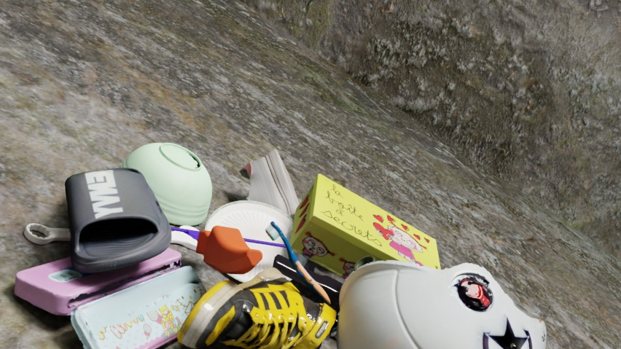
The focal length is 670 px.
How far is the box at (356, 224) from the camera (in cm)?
99.4
